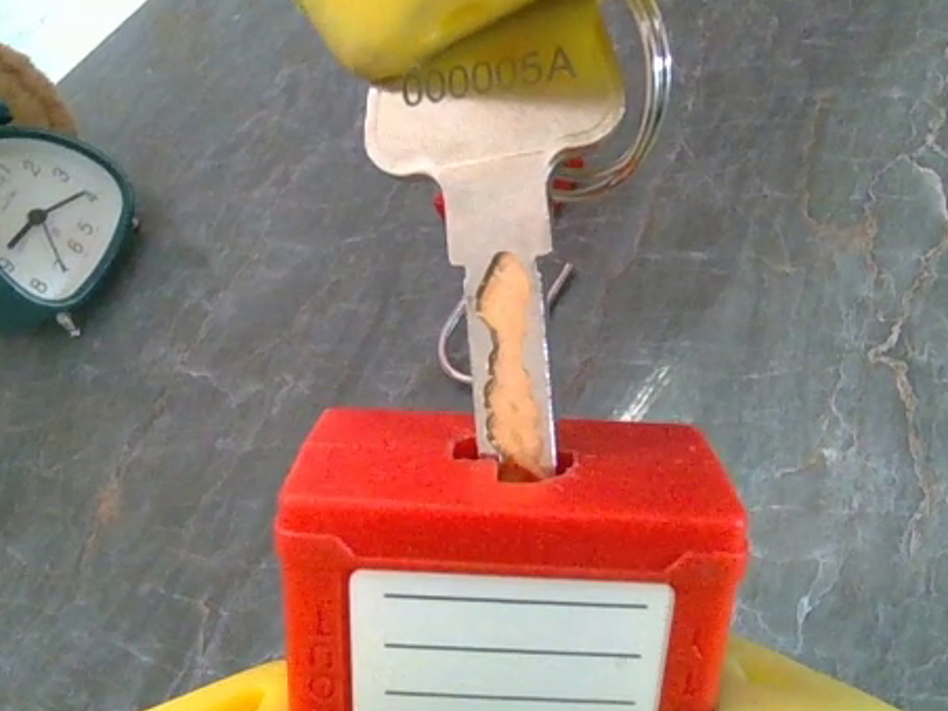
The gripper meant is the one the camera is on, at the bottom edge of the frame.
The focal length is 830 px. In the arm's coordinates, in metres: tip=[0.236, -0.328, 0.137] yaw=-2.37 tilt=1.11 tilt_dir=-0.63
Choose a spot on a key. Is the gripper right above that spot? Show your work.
Key: at (481, 118)
Spot straight below the gripper: (501, 693)
Gap right in the image ≈ 0.015 m (as if seen from straight overhead; perspective puts the point's pixel left of the landing spot)
Gap up in the image ≈ 0.036 m
Image right, in the arm's axes = (cos(yaw), sin(yaw)) = (cos(-2.37), sin(-2.37)) = (-0.717, -0.697)
Image up, in the arm's axes = (-sin(yaw), cos(yaw)) = (0.697, -0.717)
Move = gap right × image right + gap up × image up = 0.015 × (-0.717, -0.697) + 0.036 × (0.697, -0.717) = (0.014, -0.036) m
New position = tip + move = (0.236, -0.328) + (0.014, -0.036) = (0.250, -0.364) m
Length of the move = √(0.014² + (-0.036)²) = 0.039 m
Lined up (within 0.02 m)? 0.039 ≥ 0.02, so no
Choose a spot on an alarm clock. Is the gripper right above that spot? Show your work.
Alarm clock: at (13, 223)
Spot straight below the gripper: (501, 693)
Gap right in the image ≈ -0.251 m
Gap up in the image ≈ 0.243 m
Image right, in the arm's axes = (cos(yaw), sin(yaw)) = (cos(-2.37), sin(-2.37)) = (-0.717, -0.697)
Image up, in the arm's axes = (-sin(yaw), cos(yaw)) = (0.697, -0.717)
Move = gap right × image right + gap up × image up = -0.251 × (-0.717, -0.697) + 0.243 × (0.697, -0.717) = (0.349, 0.001) m
New position = tip + move = (0.236, -0.328) + (0.349, 0.001) = (0.585, -0.327) m
Length of the move = √(0.349² + 0.001²) = 0.349 m
Lined up (within 0.02 m)? 0.349 ≥ 0.02, so no
